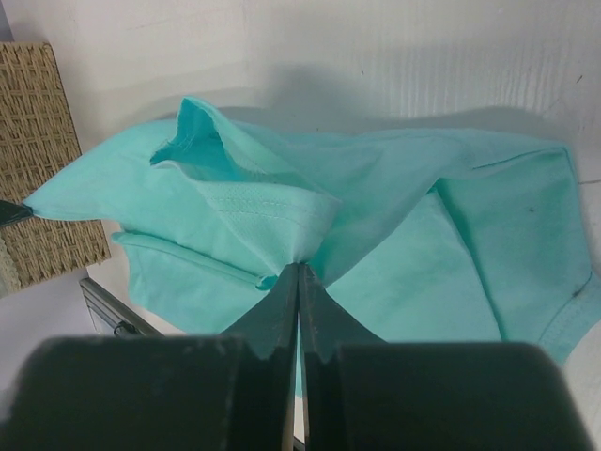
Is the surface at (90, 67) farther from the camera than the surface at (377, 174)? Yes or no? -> Yes.
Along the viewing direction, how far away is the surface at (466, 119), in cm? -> 19.4
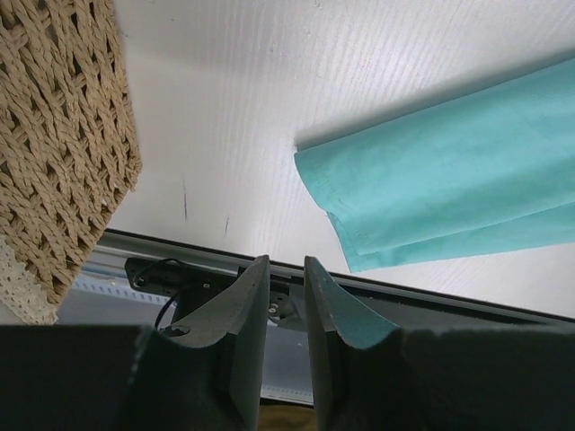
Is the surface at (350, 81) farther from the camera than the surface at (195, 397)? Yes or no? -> Yes.
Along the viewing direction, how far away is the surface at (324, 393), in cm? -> 7.2
